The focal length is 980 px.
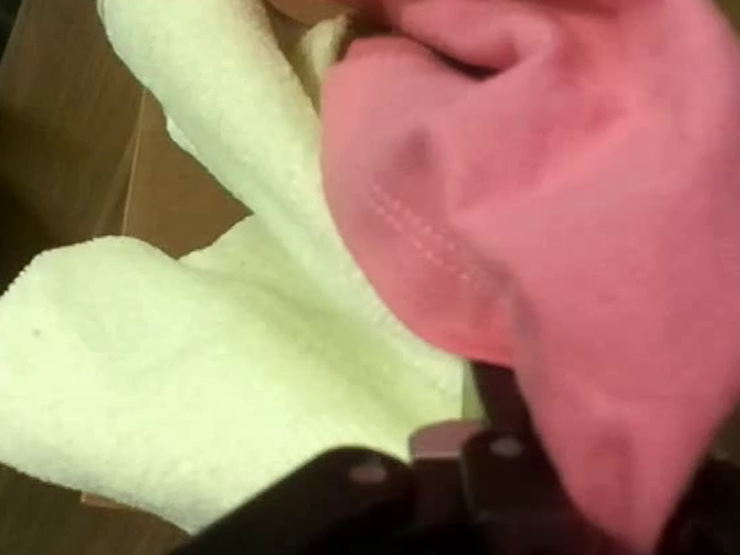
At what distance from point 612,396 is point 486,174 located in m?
0.037

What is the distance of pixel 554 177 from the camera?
0.470 ft

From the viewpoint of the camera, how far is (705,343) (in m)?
0.133

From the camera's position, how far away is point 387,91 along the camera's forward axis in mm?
157

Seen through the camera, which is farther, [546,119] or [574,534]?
[546,119]

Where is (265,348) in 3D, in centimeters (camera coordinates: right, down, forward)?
(-1.8, 1.2, 17.1)

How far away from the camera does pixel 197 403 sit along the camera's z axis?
0.553ft

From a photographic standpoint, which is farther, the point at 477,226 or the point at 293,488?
the point at 477,226

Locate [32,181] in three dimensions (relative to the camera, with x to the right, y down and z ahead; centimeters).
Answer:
(-26.0, -7.4, 75.1)

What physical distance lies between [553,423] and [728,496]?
0.024 meters

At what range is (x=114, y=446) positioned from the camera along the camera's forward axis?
0.558 ft

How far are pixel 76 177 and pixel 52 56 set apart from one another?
9.2 cm

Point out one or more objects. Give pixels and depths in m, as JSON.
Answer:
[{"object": "pink cloth", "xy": [589, 133], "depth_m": 0.145}]

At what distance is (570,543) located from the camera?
0.330 ft

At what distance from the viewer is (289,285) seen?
0.595ft

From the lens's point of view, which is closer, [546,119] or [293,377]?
[546,119]

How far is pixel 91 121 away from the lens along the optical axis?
748 mm
